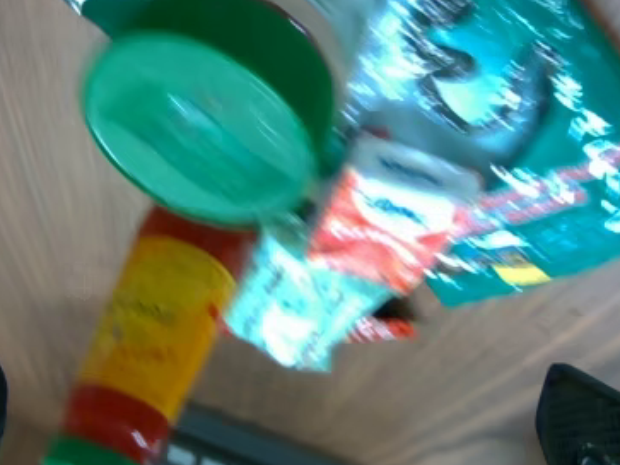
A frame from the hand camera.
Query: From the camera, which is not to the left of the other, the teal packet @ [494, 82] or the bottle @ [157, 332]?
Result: the teal packet
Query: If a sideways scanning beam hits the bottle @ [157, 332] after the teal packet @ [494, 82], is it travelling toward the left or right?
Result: left
